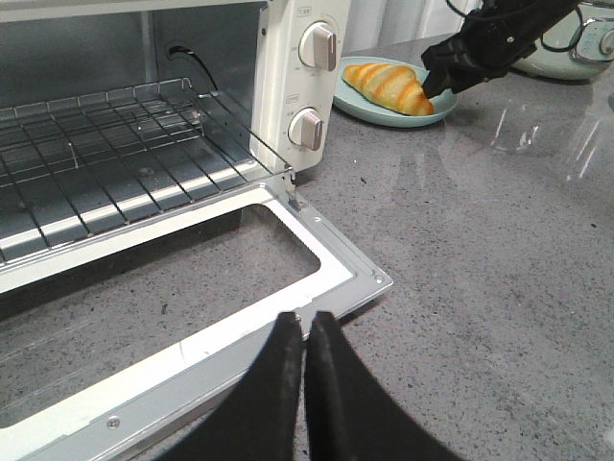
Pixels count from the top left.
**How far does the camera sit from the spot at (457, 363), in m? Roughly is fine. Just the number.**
0.34

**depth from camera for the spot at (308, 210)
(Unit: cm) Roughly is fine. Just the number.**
39

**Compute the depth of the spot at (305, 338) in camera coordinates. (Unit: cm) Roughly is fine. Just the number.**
27

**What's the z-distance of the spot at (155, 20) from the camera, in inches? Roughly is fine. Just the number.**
19

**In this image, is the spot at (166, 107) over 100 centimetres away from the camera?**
No.

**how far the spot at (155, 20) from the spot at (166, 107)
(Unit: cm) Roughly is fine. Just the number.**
8

